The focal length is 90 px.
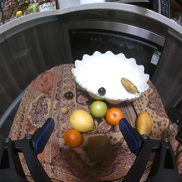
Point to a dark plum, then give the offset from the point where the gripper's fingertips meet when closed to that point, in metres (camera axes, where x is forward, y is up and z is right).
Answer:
[101,91], offset (0.146, 0.041, 0.042)

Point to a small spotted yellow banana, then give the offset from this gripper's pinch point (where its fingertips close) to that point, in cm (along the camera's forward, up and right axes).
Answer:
[128, 85], offset (14.5, 6.1, 13.7)

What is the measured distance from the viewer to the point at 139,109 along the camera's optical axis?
252 millimetres

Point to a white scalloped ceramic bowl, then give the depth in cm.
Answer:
[110, 72], 36.7 cm

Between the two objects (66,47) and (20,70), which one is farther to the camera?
(66,47)

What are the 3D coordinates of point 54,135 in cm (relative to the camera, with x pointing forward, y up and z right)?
(20.0, -12.1, -10.1)

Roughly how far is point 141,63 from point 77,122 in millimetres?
466

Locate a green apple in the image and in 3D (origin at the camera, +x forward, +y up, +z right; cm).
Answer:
(98, 109), at (22.0, -4.7, 2.1)

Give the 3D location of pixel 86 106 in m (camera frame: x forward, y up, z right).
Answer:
(0.270, -0.049, -0.014)

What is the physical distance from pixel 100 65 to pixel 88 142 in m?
0.317

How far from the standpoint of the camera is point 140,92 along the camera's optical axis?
0.739ft

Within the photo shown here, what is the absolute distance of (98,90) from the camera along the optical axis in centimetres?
27.7

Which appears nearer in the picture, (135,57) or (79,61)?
(79,61)

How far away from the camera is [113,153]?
0.555ft

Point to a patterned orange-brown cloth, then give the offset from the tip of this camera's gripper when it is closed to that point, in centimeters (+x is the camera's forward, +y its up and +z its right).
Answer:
(43, 103), offset (14.4, -0.4, -16.5)

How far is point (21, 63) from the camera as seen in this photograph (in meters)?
0.321

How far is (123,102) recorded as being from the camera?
0.903 ft

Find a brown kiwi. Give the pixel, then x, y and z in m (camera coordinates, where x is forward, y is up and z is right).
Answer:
[99,148], at (0.146, -0.116, 0.019)

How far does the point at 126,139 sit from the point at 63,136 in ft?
0.494

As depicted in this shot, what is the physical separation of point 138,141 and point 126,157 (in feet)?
0.530

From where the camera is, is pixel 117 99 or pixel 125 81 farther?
pixel 125 81

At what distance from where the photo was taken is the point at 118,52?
1.484ft

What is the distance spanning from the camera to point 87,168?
0.467 ft
